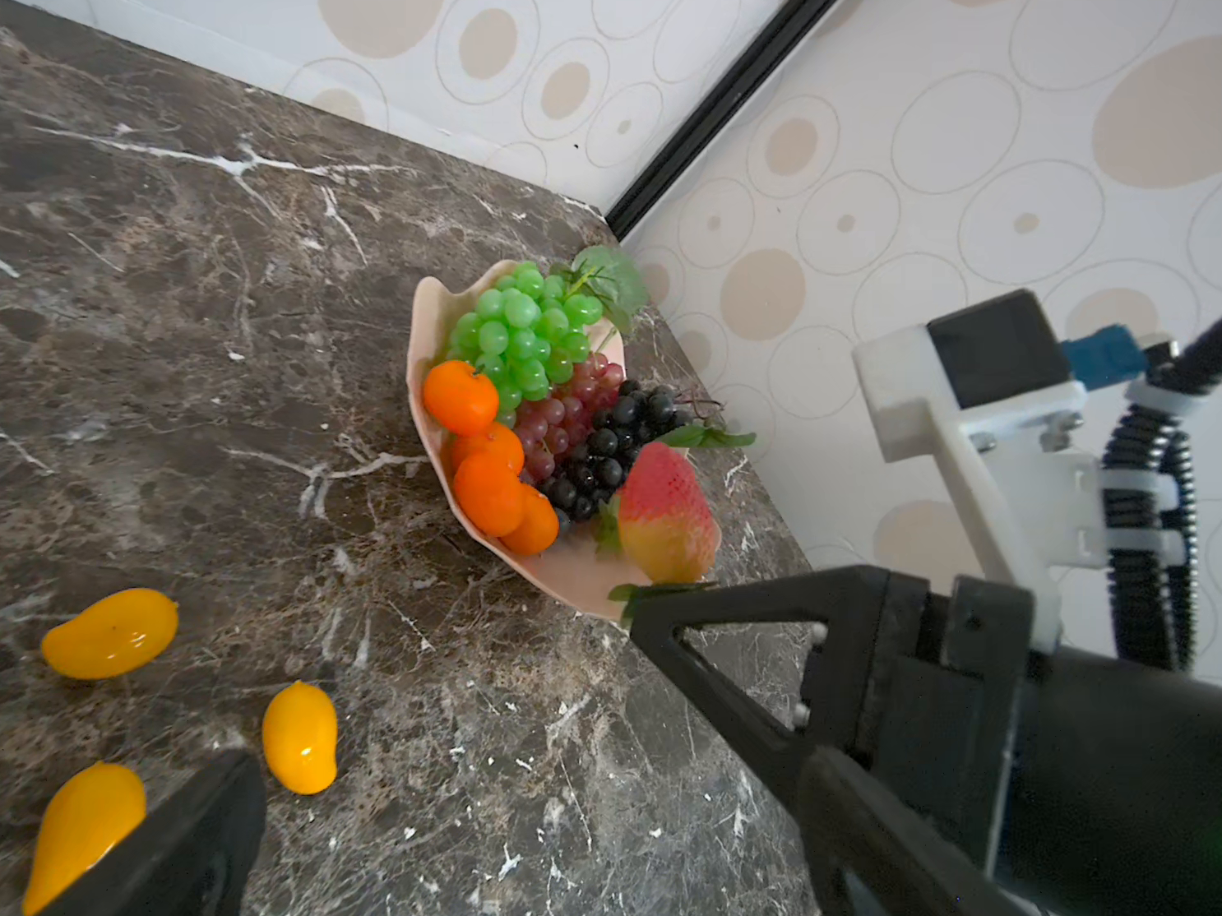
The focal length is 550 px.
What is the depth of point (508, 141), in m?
0.608
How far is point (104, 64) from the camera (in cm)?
34.2
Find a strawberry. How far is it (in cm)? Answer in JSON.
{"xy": [671, 538], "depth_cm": 20.0}
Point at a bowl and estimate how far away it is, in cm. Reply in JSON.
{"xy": [577, 575], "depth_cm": 35.1}
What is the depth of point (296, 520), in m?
0.278
